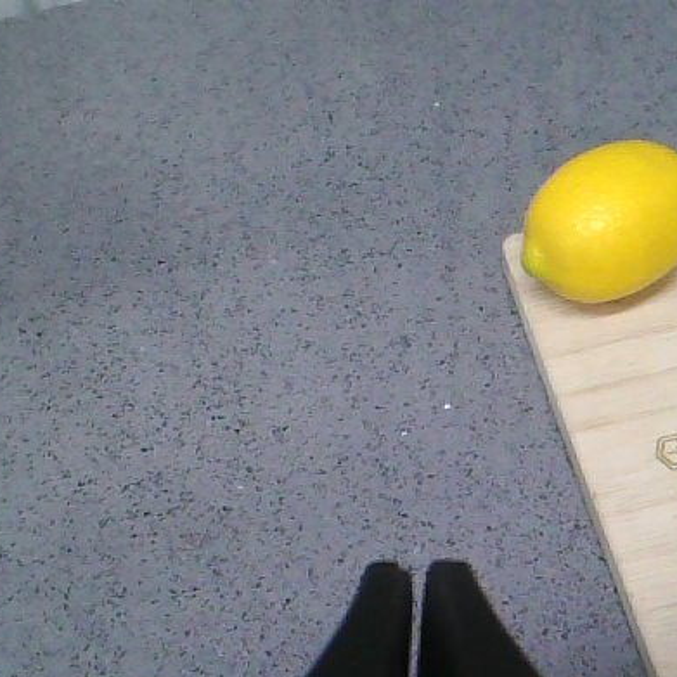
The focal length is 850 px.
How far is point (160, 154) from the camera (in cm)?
52.5
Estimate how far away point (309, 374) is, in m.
0.42
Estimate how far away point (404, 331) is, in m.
0.43
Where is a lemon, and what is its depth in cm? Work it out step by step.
Pixel: (615, 217)
Edges: (612, 144), (612, 298)
Size in the image = 298 - 144 = 154 px
Physical size: about 6.7 cm
Distance = focal length * physical size / size in the image = 850 * 6.7 / 154 = 37.0 cm
